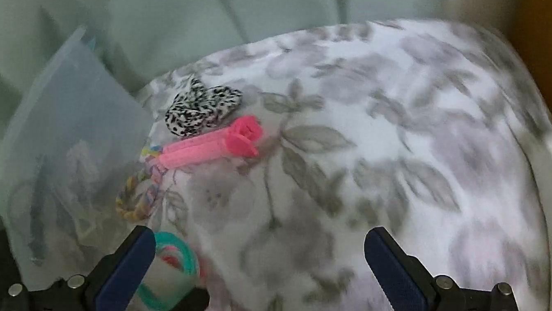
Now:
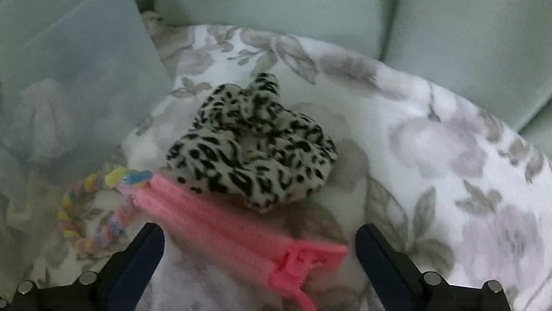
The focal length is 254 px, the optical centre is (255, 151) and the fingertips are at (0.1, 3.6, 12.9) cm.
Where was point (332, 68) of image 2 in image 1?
[227, 61]
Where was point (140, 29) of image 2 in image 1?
[124, 92]
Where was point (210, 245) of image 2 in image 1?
[198, 150]
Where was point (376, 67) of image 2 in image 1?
[246, 47]
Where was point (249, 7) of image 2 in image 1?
[174, 55]
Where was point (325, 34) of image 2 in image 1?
[216, 48]
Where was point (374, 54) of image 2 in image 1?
[242, 41]
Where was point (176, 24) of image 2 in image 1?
[136, 88]
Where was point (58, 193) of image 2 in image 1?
[108, 208]
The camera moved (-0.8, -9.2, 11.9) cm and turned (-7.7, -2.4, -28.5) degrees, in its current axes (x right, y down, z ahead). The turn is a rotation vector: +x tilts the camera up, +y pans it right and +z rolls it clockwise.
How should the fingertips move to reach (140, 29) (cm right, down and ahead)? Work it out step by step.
In image 1: (124, 92)
Lens distortion: noticeable, but triangulation still works here
Without the rotation = (124, 92) rotated by (7.7, 2.4, 28.5) degrees = (184, 1)
Shift in x = 184 - 140 = 44 px
Pixels from centre = 184 - 255 = -71 px
Depth = (focal length × move right - pixels from centre × move ahead) / shift = (254 × (-0.8) - (-71) × 11.9) / 44 = (-203.2 - (-844.9)) / 44 = 641.7 / 44 = 14.6 cm
Right of the camera ≈ -7.9 cm
Down from the camera ≈ -8.4 cm
From the fingertips = (right, down, depth) - fingertips = (-7.9, -8.4, 14.6) - (0.1, 3.6, 12.9) = (-8.0, -12.0, 1.7) cm
If I closed now, would that point be between the fingertips? no
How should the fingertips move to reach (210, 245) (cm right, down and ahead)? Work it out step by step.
In image 1: (198, 150)
Lens distortion: small
Without the rotation = (198, 150) rotated by (7.7, 2.4, 28.5) degrees = (224, 92)
Shift in y = 92 - 245 = -153 px
Pixels from centre = 92 - 151 = -59 px
Depth = (focal length × move down - pixels from centre × move ahead) / shift = (254 × (-9.2) - (-59) × 11.9) / (-153) = (-2336.8 - (-702.1)) / (-153) = -1634.7 / (-153) = 10.7 cm
Right of the camera ≈ -2.0 cm
Down from the camera ≈ 4.2 cm
From the fingertips = (right, down, depth) - fingertips = (-2.0, 4.2, 10.7) - (0.1, 3.6, 12.9) = (-2.1, 0.6, -2.2) cm
If I closed now, would that point be between the fingertips? maybe
